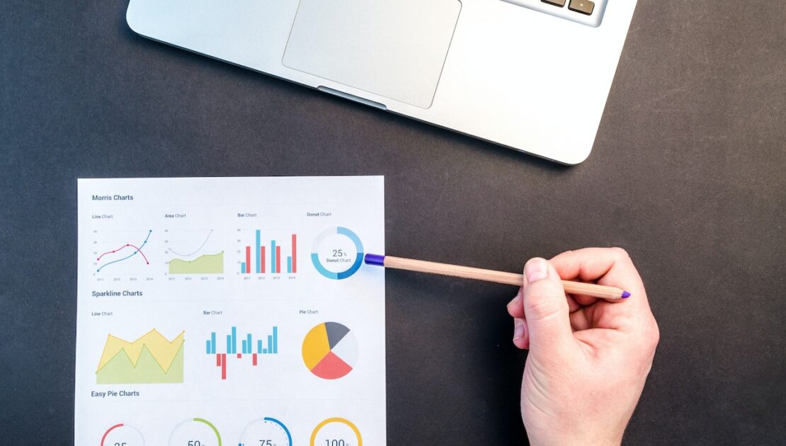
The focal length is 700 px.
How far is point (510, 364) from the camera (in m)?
0.50
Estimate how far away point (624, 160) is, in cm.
49.9
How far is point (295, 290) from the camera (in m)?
0.50
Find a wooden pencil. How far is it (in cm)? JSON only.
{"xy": [490, 275], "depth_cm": 46.4}
